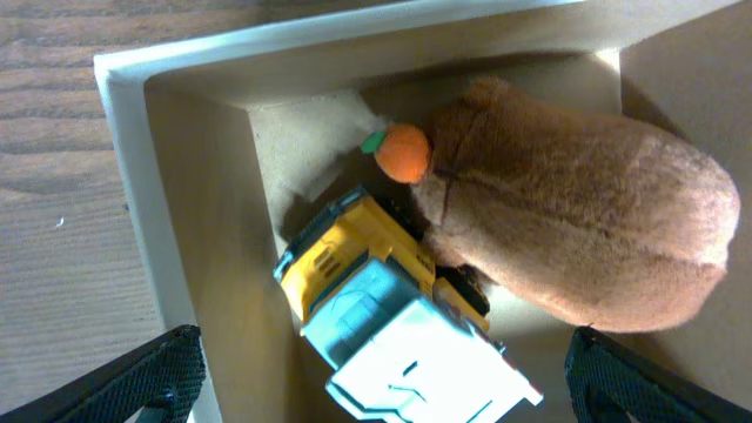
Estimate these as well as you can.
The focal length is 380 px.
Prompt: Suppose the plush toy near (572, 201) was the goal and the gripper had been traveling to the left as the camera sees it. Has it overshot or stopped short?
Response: overshot

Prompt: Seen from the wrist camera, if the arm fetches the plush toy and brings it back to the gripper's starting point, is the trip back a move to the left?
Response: yes

